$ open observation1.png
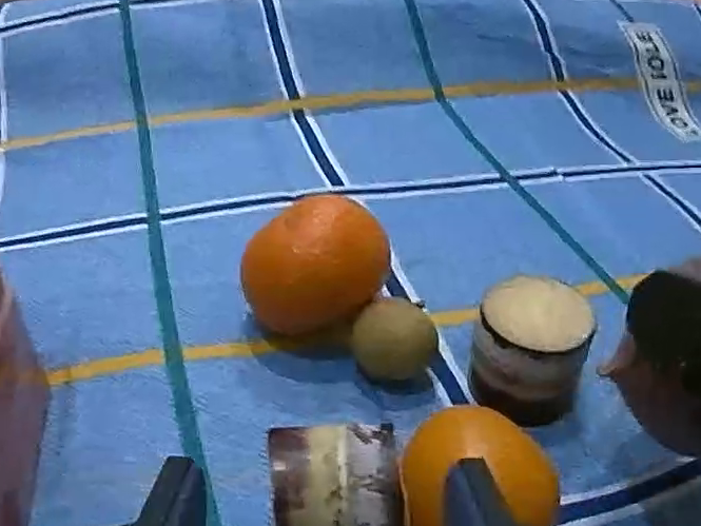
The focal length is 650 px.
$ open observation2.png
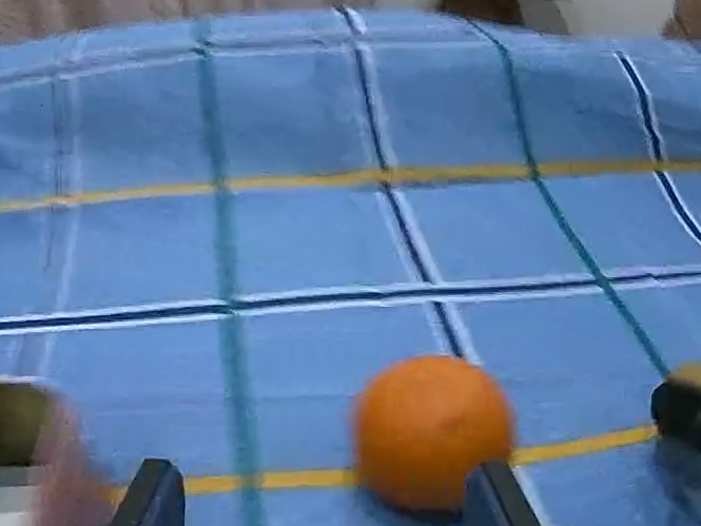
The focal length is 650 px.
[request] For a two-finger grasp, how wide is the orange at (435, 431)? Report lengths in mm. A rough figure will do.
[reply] 44 mm
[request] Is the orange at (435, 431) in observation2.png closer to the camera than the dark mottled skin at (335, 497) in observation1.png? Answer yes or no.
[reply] no
